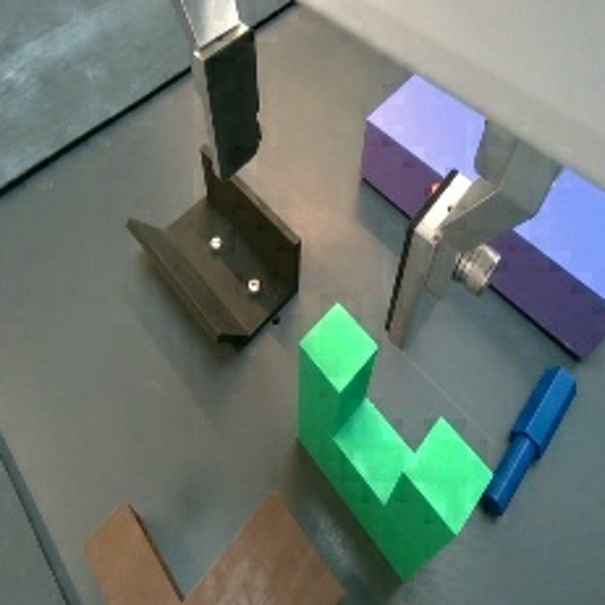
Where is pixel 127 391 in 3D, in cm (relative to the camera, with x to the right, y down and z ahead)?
(-13.6, 5.2, 31.0)

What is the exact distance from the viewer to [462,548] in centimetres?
26.7

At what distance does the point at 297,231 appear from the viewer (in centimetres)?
38.6

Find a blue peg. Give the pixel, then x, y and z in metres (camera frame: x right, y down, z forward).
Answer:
[532, 438], at (0.158, 0.070, 0.281)

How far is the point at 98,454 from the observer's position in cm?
28.8

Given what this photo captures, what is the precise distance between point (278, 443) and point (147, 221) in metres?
0.210

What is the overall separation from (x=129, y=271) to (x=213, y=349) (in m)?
0.102

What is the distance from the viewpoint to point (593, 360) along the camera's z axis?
13.07 inches

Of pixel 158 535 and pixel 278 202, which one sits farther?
pixel 278 202

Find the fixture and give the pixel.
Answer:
(226, 263)

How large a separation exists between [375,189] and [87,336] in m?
0.284

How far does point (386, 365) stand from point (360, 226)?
0.112 m

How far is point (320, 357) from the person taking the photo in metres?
0.213

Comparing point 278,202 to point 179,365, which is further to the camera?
point 278,202

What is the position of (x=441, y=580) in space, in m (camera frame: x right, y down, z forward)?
(0.089, 0.133, 0.259)

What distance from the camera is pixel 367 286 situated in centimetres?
35.9

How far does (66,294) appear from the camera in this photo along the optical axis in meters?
0.348

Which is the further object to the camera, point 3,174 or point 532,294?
point 3,174

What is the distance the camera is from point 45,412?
0.987 ft
